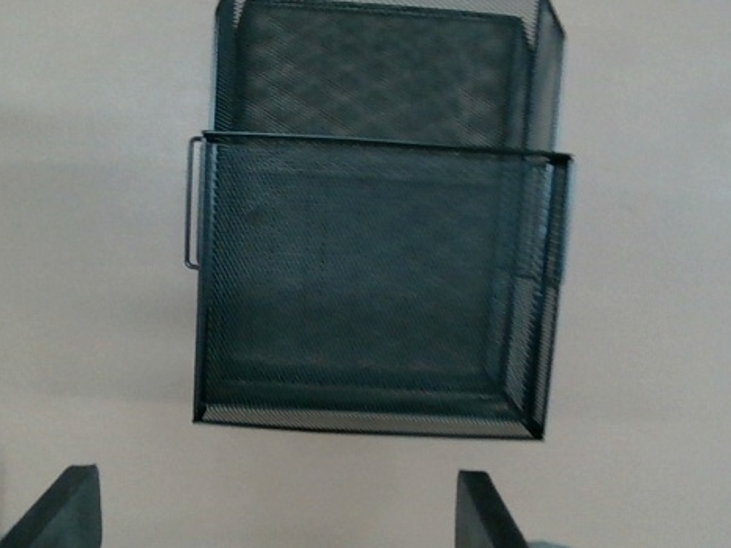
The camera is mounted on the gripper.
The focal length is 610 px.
| pixel [647, 479] or pixel [318, 38] in front | pixel [318, 38] |
| pixel [176, 190] depth estimate (millimetres) | 539 |
| pixel [716, 64] camera range (millimetres) | 569 |
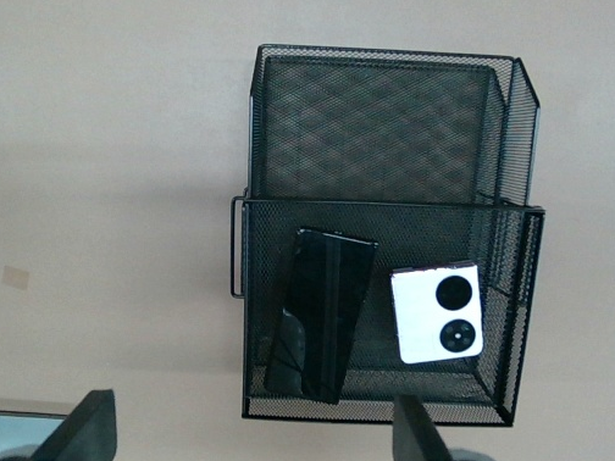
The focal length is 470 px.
| pixel [559, 443] depth estimate (millimetres) | 612 |
| pixel [331, 107] camera range (millimetres) | 517 |
